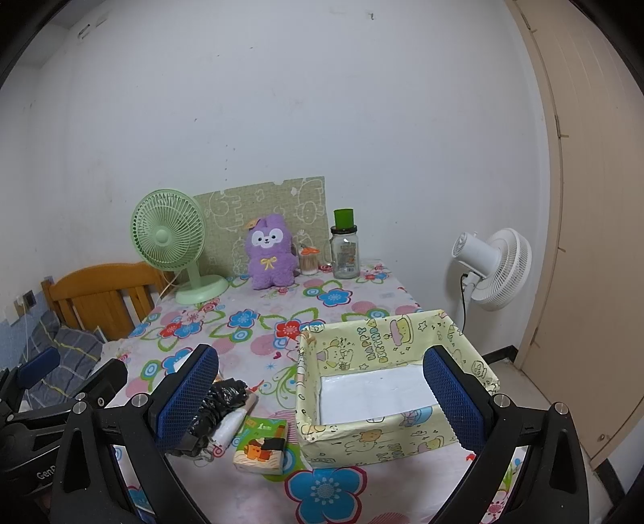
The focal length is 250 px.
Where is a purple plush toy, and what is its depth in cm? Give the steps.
Pixel: (271, 264)
Edges: (248, 254), (290, 248)
Span in the image = sqrt((290 - 248)^2 + (254 - 248)^2) = 42 px
Real span ≈ 12.2 cm
Distance from the camera = focal length * real span / span in the image = 250 * 12.2 / 42 = 72.6 cm
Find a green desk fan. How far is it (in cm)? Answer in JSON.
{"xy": [168, 224], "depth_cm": 50.7}
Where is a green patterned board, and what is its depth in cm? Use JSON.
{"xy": [298, 199], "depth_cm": 73.7}
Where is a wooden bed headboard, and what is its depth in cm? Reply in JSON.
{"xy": [112, 279], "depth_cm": 72.5}
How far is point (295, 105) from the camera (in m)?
0.623
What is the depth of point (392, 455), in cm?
20.1
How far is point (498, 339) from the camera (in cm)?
104.3
